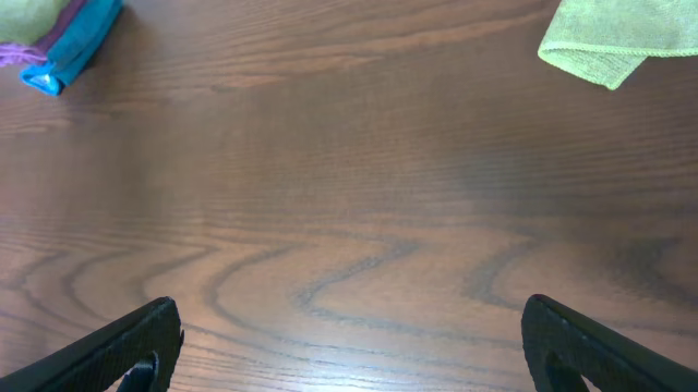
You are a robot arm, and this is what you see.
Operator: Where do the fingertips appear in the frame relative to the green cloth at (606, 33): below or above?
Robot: below
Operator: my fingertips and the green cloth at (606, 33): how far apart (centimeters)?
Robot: 30.1 centimeters
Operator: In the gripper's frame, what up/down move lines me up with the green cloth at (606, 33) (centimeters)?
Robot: up: 7.2 centimeters
